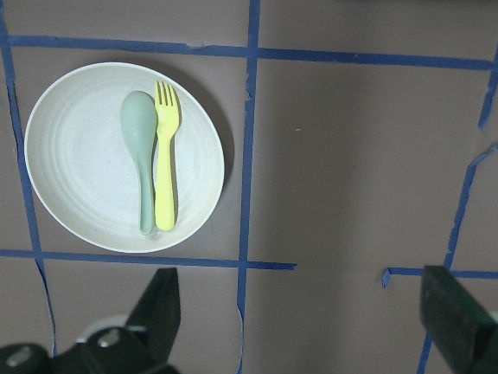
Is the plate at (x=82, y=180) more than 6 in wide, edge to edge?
Yes.
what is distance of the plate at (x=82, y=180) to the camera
Somewhere near 17 in.
